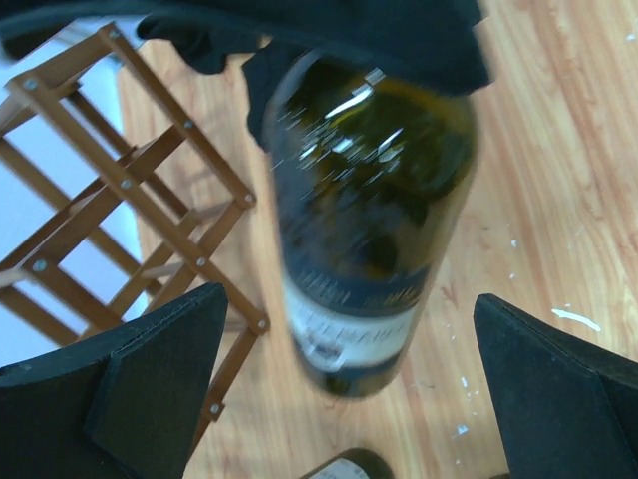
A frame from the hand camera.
How far are the spot at 606,259 and the spot at 214,403 from each other (centimetres)?
37.7

If I'm looking through this camera, how far away is the spot at 606,259 (centimetres)?
29.0

Of the spot at 29,276 and the spot at 628,379, which sits deeper in the scene?
spot at 29,276

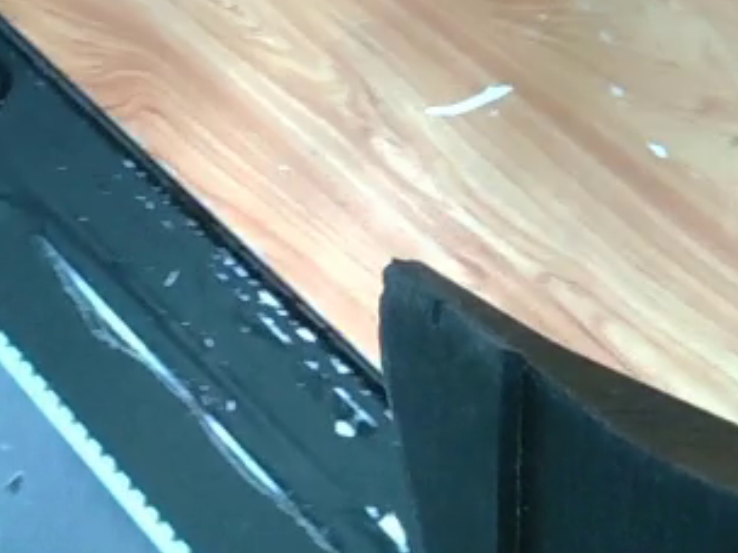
How far are the spot at 389,542 and the spot at 54,389 from each other (centimetres)?
17.8

If I'm looking through this camera, how far away is the spot at 54,389 (centimetres)?
51.4

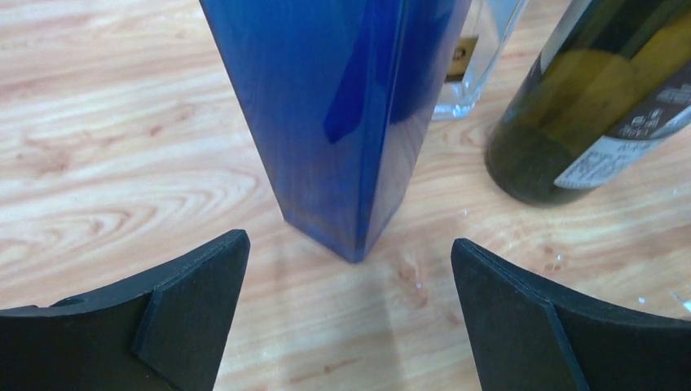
How far are the spot at 132,217 and the spot at 363,323 from each other (centimetres)?
16.3

If I'm looking through this camera, how far away is the spot at 363,323 (centimetres)?
20.1

